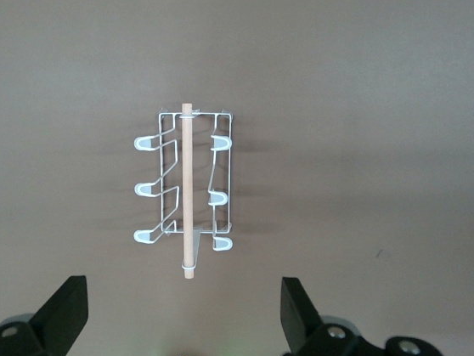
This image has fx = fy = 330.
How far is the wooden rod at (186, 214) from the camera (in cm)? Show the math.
Actual size: about 24.9 cm
Opposite edges: (186, 103), (187, 279)
Size in the image = sqrt((187 - 186)^2 + (279 - 103)^2) = 176 px
Depth = focal length * actual size / size in the image = 330 * 24.9 / 176 = 46.7 cm
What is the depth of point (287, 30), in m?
0.57
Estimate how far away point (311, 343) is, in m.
0.10
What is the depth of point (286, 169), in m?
0.62
